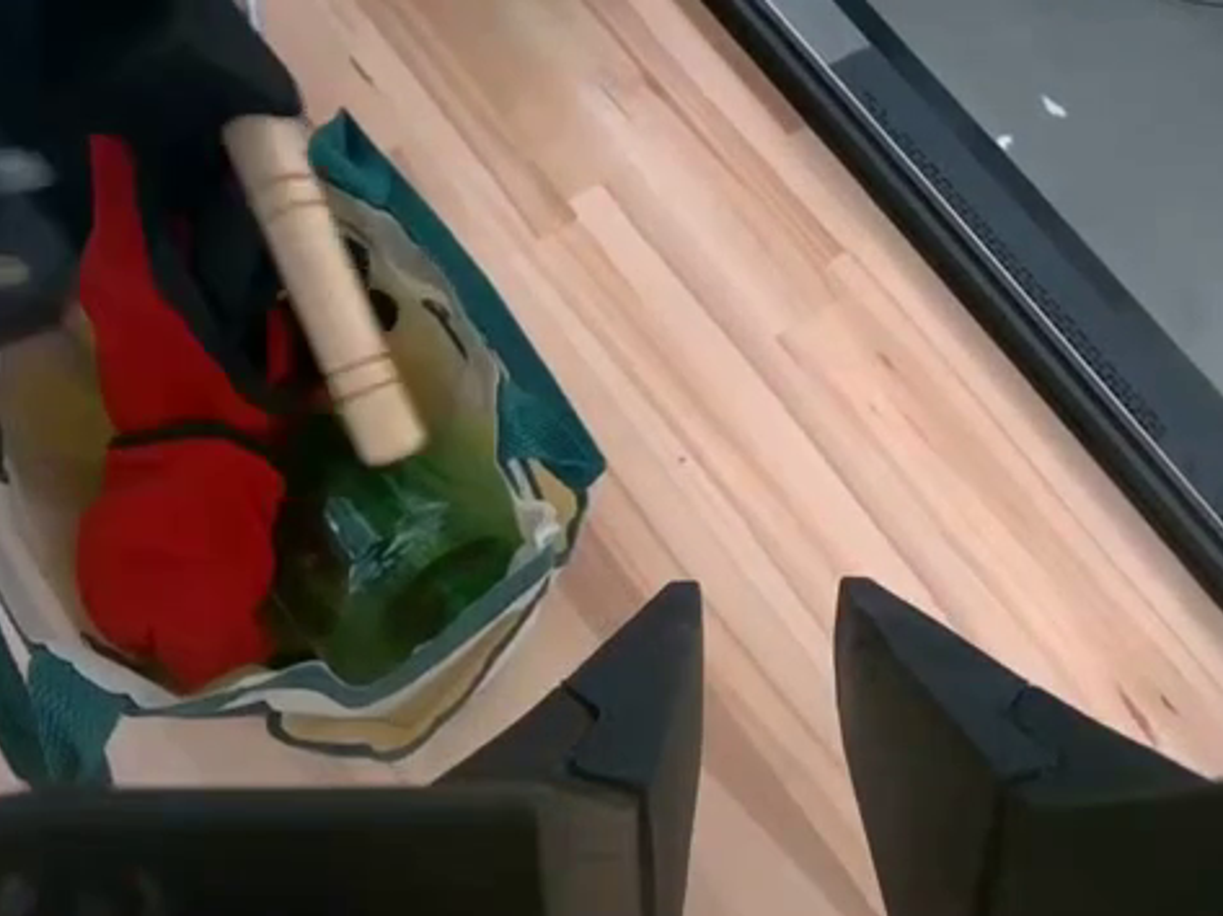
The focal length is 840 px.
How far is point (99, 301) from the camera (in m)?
0.231
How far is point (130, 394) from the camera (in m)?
0.245
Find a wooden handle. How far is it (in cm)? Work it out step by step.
Location: (267, 143)
Endpoints: (257, 118), (394, 459)
Apparent size = sqrt((394 - 257)**2 + (459 - 118)**2) = 367 px
Physical size ~ 9.2 cm
Depth = focal length * physical size / apparent size = 840 * 9.2 / 367 = 21.1 cm
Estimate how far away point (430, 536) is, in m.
0.268
